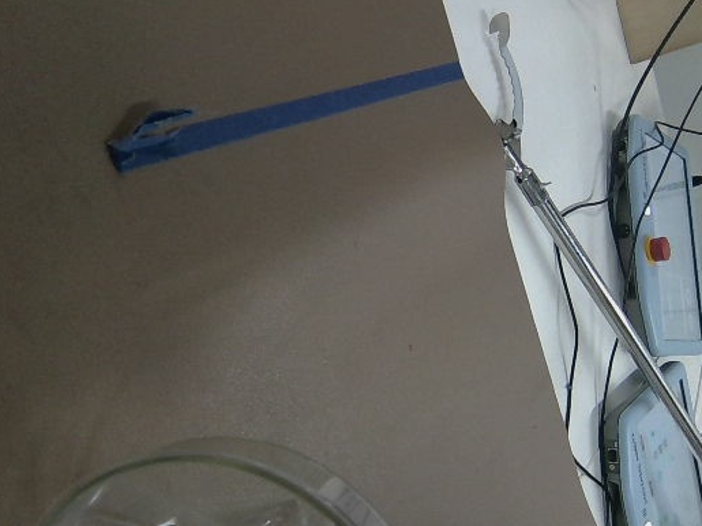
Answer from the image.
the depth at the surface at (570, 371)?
about 640 mm

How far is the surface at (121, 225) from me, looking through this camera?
about 212 mm

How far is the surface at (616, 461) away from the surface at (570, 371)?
about 114 mm

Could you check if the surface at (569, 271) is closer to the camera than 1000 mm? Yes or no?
yes

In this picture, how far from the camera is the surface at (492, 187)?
about 374 mm

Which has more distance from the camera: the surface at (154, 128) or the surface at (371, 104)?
the surface at (371, 104)

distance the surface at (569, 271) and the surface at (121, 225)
about 544 mm

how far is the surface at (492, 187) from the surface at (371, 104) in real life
about 105 mm

